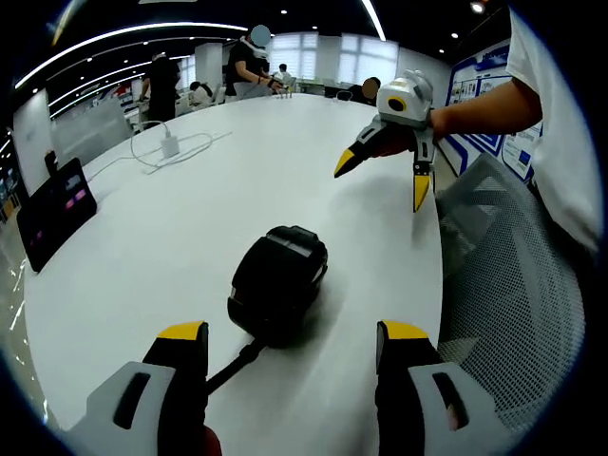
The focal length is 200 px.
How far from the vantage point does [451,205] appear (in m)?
0.311

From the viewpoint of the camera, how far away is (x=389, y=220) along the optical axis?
28.8 centimetres

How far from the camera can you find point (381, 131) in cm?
25.8

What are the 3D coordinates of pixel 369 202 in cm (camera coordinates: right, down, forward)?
(11.7, -4.5, 31.8)

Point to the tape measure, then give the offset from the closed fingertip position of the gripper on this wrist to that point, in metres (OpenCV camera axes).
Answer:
(277, 283), offset (-0.015, -0.028, -0.005)

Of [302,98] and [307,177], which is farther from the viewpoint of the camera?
[302,98]

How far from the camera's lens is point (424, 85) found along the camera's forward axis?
177 mm

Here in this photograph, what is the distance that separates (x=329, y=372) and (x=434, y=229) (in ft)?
0.907

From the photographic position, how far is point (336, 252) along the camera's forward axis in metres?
0.237

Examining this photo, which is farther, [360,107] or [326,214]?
[360,107]

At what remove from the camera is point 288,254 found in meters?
0.120

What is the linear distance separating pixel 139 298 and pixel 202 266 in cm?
9.1

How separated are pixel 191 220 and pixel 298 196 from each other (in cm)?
16.9

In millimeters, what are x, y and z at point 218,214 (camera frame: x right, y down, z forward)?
(-114, -23, 273)

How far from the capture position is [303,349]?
6.07 inches

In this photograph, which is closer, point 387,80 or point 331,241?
point 331,241

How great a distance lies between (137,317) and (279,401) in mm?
166

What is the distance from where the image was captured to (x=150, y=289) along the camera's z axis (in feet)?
0.577
